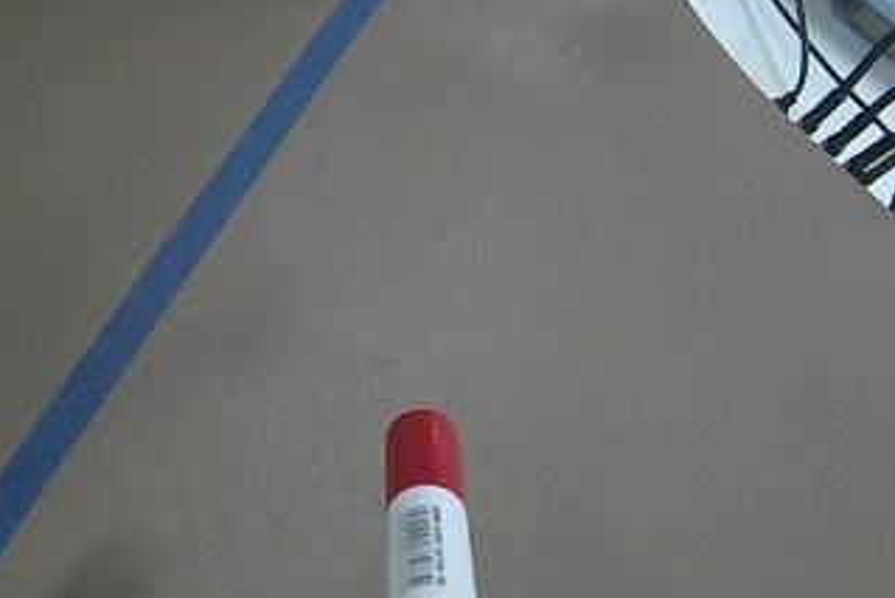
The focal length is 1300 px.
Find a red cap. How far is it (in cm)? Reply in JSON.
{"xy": [422, 439], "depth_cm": 22.0}
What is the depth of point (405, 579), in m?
0.189
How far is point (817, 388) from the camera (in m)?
0.435
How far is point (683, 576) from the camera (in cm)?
37.5
